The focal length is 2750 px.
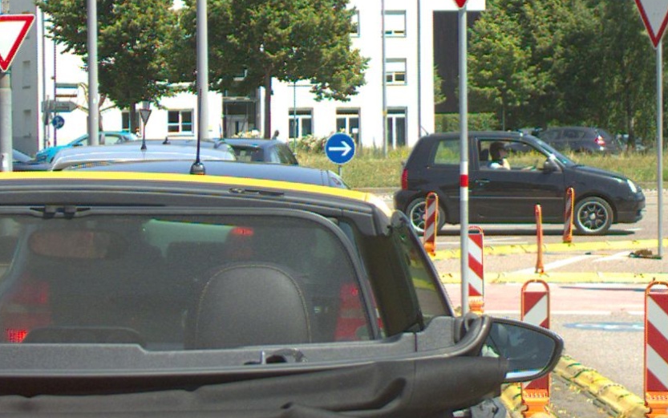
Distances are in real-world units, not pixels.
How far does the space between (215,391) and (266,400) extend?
0.25 feet

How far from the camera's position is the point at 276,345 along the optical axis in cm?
464

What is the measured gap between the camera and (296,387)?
15.2 ft

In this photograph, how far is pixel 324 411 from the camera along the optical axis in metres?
3.74

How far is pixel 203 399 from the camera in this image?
3.82 m

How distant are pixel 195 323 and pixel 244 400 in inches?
33.5

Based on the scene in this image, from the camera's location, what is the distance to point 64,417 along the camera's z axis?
3.75 meters

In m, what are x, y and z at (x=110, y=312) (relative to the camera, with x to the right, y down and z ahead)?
(-0.38, 0.17, 4.62)

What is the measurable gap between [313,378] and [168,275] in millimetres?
298

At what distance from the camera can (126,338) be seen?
4.64 meters

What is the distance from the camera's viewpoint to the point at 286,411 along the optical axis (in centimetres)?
375

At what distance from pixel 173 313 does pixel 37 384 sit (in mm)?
736

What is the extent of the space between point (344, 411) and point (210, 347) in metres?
0.88

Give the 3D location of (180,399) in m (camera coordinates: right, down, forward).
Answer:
(-0.21, 0.26, 3.81)

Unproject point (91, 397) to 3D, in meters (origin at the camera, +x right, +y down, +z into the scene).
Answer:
(-0.33, 0.26, 3.79)

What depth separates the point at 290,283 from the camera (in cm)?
465

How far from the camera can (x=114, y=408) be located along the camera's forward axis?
377cm

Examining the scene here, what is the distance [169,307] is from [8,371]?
11.5 inches
